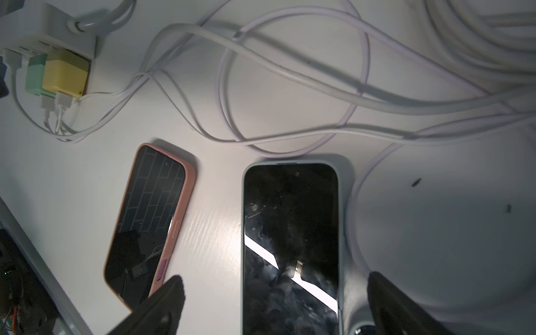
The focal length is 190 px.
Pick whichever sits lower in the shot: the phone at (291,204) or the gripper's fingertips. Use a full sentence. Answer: In the shot, the gripper's fingertips appear lower than the phone at (291,204).
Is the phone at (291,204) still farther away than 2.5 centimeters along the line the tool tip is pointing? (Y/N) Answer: Y
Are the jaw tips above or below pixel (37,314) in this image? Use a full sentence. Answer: In the image, the jaw tips are above pixel (37,314).
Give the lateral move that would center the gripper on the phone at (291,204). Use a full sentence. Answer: Laterally, the phone at (291,204) lies away from the gripper tips by 0.6 inches right.
